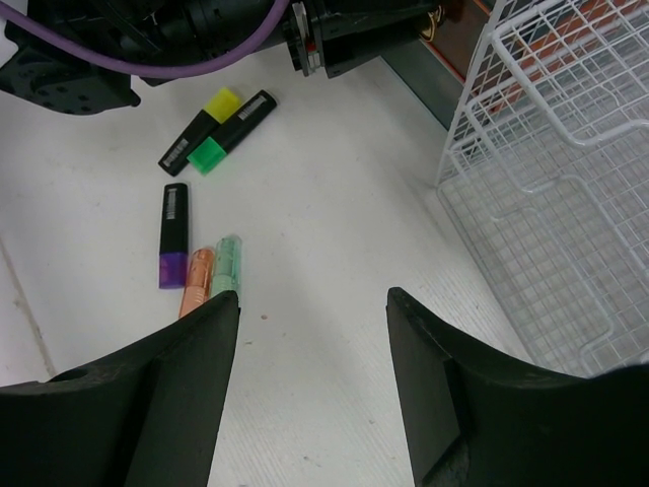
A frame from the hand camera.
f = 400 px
camera range to the yellow-capped - 404 mm
estimated width of the green-capped - 25 mm
the green-capped actual length - 104 mm
